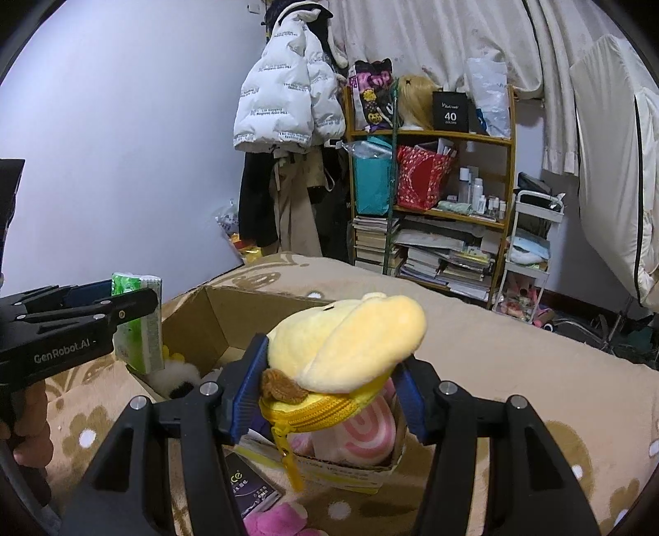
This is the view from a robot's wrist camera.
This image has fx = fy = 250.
[request] I need to know: is pixel (340, 76) nearer the camera than pixel (376, 474) is? Yes or no?
[reply] No.
[request] Please verify whether the lens is less than 10cm from pixel (201, 421). Yes or no?
[reply] Yes.
[request] does the camera sit more than 180cm from pixel (417, 191)
Yes or no?
[reply] No.
[request] What's the range from the camera to pixel (311, 88) in centimetres? Leave out the unit.
[reply] 79.1
[request] Where along the depth axis is pixel (379, 468), counting from the camera in centimetres? Leave out the unit.
[reply] 11.0
[request] If I drew a straight line from pixel (340, 76) to pixel (457, 135), how long would it be in centimetres? Leave out the unit.
[reply] 56.1
